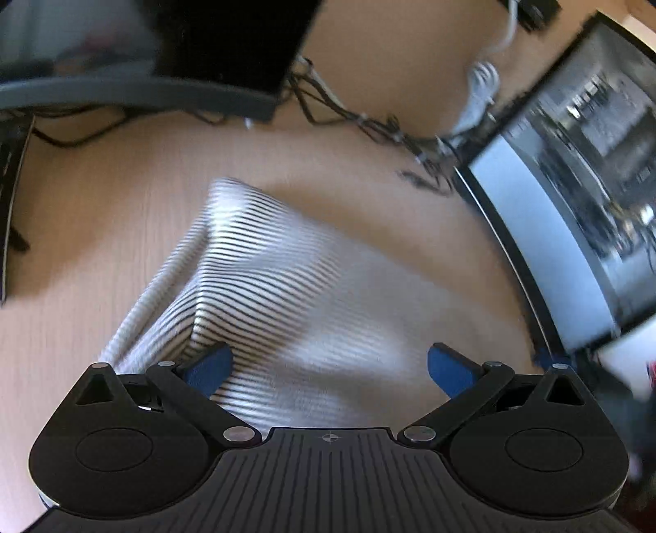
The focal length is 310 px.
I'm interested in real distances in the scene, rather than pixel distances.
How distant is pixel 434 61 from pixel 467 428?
46.0 cm

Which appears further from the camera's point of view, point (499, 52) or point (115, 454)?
point (499, 52)

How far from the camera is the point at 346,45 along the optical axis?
313mm

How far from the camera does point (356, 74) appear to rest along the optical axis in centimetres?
35.3

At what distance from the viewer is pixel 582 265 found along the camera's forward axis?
11.41 inches

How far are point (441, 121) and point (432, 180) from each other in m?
0.120

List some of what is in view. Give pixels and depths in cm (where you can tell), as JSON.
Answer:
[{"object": "striped garment", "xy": [262, 278]}, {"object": "wooden worktop", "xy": [82, 213], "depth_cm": 17.1}]

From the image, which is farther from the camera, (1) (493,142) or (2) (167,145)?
(1) (493,142)

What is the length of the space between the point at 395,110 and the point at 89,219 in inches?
16.58

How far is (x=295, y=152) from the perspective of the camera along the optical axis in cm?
31.6

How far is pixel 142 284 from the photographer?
0.567 ft

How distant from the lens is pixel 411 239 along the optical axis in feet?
1.084

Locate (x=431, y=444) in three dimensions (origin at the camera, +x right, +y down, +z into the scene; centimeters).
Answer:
(2.3, 3.8, 5.6)

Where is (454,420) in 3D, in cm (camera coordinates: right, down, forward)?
(3.1, 3.6, 6.4)

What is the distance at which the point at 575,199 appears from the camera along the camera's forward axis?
0.299 metres

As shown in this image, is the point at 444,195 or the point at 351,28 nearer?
the point at 351,28

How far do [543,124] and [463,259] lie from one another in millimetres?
243

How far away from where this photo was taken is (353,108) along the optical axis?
400 mm
